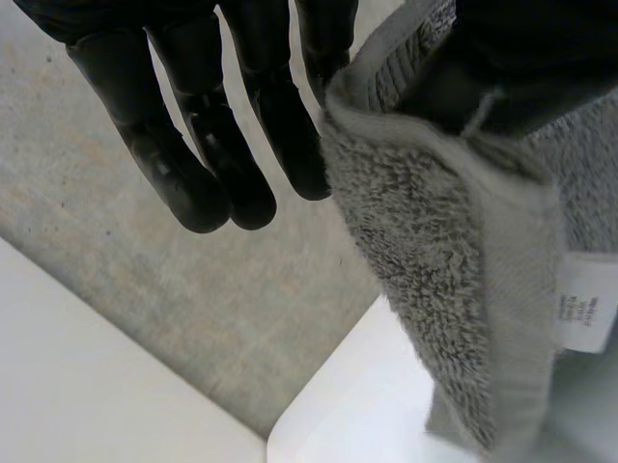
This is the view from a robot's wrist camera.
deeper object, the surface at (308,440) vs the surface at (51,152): the surface at (51,152)
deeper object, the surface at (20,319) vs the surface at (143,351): the surface at (143,351)
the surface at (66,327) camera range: 0.595 m
